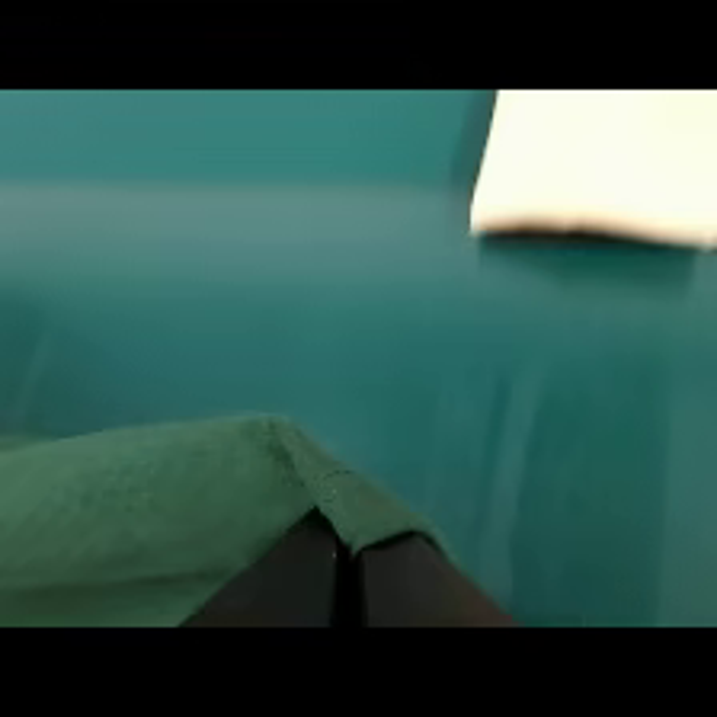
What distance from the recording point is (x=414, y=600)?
0.11m

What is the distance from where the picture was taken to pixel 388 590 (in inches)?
4.64

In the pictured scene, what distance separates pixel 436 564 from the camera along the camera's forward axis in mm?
125

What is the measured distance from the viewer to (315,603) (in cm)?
11.4

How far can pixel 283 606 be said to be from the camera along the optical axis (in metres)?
0.11

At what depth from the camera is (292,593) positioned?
115 mm

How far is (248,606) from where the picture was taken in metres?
0.11

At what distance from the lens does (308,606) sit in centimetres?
11.2
